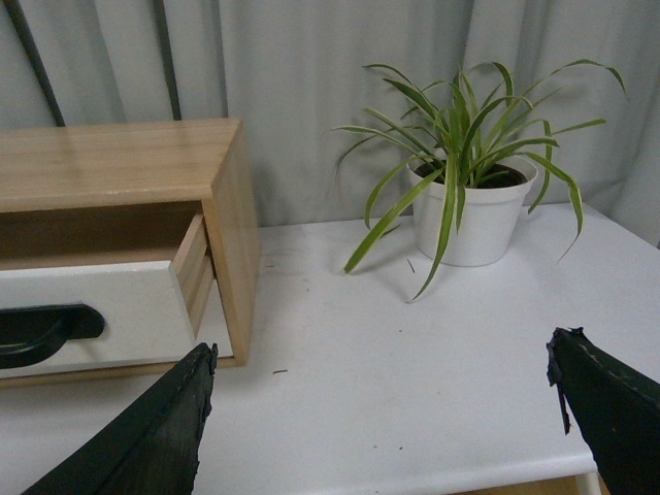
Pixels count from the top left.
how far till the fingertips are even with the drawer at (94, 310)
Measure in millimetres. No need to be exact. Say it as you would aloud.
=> one hundred thirty-six millimetres
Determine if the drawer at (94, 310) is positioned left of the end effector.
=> yes
